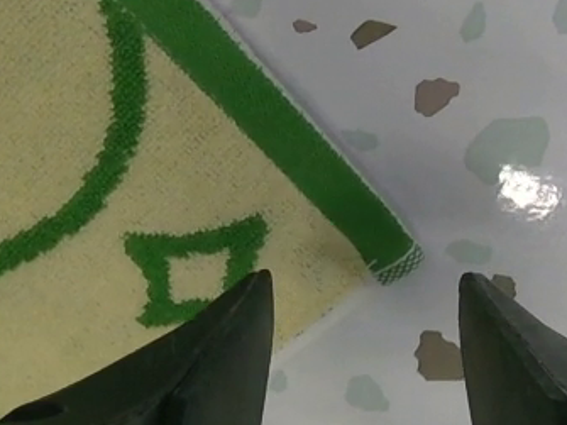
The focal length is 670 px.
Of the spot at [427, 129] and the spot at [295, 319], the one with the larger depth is the spot at [295, 319].
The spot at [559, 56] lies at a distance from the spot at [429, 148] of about 3.6cm.
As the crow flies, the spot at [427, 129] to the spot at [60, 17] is 8.7cm.
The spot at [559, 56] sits 14.3cm from the camera.
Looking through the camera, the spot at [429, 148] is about 15.7cm away.
